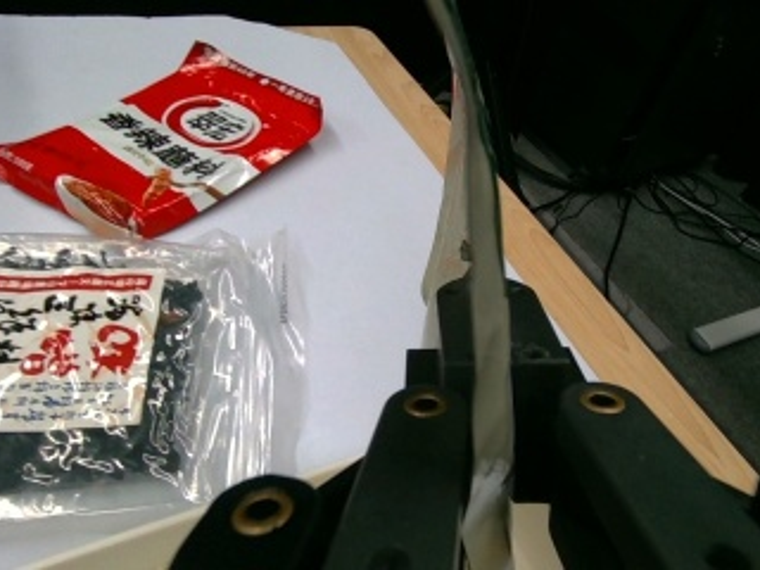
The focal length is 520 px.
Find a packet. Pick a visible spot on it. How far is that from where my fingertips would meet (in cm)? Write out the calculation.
Where the fingertips would meet: at (477, 315), depth ≈ 11.2 cm
Packet: at (131, 169), depth ≈ 36.8 cm
Forward = object depth − fingertip depth = 36.8 − 11.2 = 25.6 cm
Right of the fingertips ≈ -22.7 cm
Down from the fingertips ≈ -8.9 cm
Straight-line distance = √(forward² + right² + down²) = √(25.6² + (-22.7)² + (-8.9)²) = 35.4 cm
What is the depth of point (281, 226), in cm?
37.8
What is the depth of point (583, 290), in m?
0.423
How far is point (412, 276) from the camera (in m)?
0.372
